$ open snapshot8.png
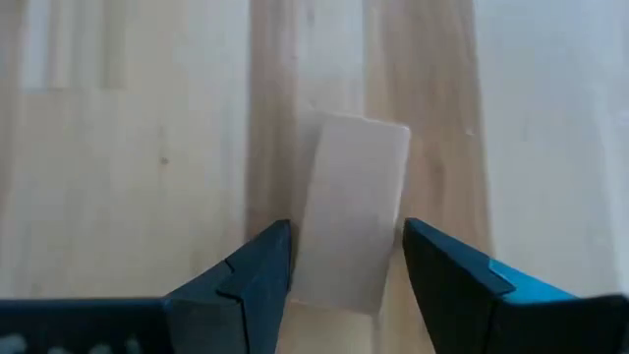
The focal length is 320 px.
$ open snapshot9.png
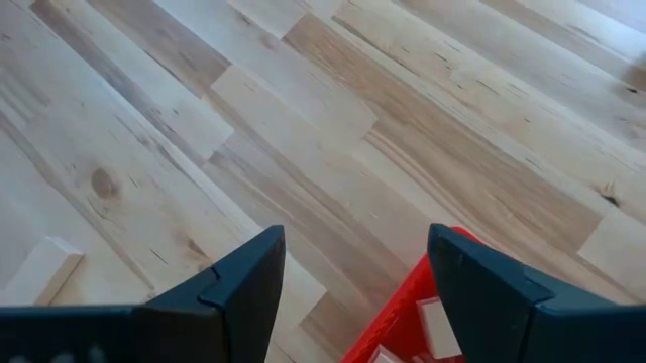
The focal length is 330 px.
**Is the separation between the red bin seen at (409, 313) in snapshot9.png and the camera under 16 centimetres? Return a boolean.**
False

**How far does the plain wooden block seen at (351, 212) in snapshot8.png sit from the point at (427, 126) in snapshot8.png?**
About 4.4 centimetres, straight-line.

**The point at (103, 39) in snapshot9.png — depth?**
It's about 32.1 centimetres away.

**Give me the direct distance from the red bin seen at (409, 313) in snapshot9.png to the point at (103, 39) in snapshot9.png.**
Around 37.1 centimetres, point to point.

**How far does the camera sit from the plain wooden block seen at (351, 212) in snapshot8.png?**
Somewhere near 11.0 centimetres.

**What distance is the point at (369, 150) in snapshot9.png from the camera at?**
Roughly 25.9 centimetres from the viewpoint.

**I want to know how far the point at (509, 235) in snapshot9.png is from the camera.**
23.1 centimetres from the camera.

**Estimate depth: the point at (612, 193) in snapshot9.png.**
23.0 centimetres.

